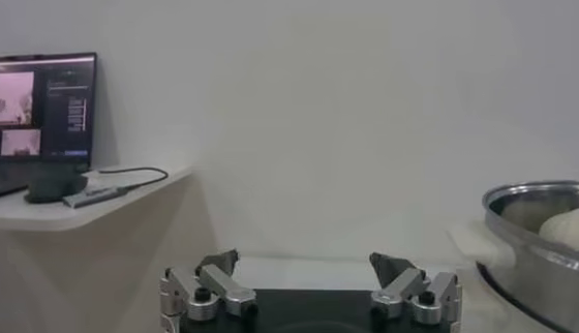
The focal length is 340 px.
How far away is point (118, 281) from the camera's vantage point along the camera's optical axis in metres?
0.834

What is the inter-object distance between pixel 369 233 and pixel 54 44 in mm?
827

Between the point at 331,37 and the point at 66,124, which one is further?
the point at 66,124

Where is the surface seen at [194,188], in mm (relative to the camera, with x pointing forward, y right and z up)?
(762, -211, -50)

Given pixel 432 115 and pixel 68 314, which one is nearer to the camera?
pixel 432 115

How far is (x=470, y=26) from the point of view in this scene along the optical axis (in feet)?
2.030

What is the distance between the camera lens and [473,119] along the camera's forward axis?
636mm

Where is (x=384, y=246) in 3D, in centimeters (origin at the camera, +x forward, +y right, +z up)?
(69.6, 19.5, -16.5)

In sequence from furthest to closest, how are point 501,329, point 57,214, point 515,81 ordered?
point 515,81 → point 57,214 → point 501,329

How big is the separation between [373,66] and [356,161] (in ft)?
0.615

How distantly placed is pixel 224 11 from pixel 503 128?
58.9cm

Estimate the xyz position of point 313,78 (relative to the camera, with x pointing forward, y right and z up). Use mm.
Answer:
(684, 49, 176)

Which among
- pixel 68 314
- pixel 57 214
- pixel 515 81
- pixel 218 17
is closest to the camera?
pixel 57 214

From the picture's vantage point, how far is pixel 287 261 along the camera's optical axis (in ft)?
2.364

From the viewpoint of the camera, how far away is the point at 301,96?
2.274 ft

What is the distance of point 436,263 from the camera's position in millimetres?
679

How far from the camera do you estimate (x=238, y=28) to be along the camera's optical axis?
0.701 m

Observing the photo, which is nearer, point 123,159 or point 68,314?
point 123,159

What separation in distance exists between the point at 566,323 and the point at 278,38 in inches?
24.39

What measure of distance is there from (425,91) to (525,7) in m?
0.215

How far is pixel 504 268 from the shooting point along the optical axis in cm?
31.3

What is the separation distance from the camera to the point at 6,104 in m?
0.778

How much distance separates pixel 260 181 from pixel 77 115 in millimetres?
431
